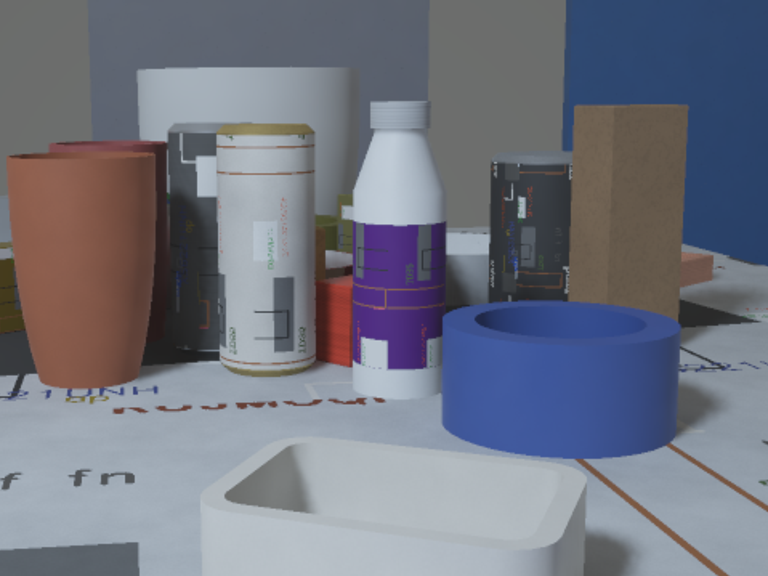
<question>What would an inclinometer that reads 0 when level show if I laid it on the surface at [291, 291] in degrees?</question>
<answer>90</answer>
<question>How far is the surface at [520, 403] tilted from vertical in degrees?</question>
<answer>0</answer>
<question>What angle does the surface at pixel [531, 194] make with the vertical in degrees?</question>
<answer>0</answer>
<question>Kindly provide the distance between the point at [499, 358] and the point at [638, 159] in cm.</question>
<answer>22</answer>
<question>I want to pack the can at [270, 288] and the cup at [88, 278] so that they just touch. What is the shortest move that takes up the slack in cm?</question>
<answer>3</answer>
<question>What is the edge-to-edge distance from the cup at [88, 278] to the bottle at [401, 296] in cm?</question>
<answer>10</answer>
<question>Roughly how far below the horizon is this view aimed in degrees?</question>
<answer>9</answer>
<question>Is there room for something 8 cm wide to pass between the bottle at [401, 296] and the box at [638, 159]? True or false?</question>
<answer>True</answer>
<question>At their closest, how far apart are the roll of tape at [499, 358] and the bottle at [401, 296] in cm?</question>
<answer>2</answer>
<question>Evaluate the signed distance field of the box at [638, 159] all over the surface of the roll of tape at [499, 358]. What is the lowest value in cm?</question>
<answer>9</answer>
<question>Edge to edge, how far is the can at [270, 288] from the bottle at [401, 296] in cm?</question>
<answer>3</answer>
